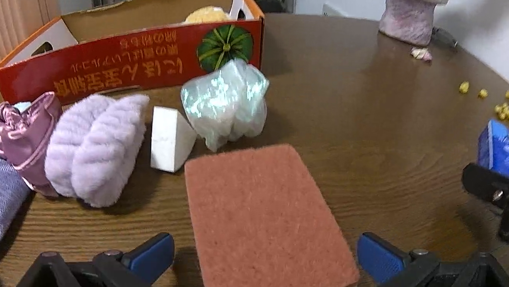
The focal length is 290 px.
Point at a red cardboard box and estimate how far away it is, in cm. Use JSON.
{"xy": [133, 67], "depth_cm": 26.2}
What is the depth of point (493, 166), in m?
0.135
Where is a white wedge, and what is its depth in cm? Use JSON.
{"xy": [170, 139], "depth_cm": 18.8}
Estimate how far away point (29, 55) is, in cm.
27.4
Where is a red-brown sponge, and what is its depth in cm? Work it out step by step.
Location: (264, 222)
Endpoints: (195, 245), (336, 221)
Size in pixels = √((336 - 195)² + (245 - 221)²) = 143 px
Real size ≈ 6.7 cm
Distance from the camera = focal length × real size / size in pixels = 290 × 6.7 / 143 = 13.6 cm
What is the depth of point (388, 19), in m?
0.462
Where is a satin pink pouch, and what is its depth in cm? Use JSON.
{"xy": [23, 133], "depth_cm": 14.2}
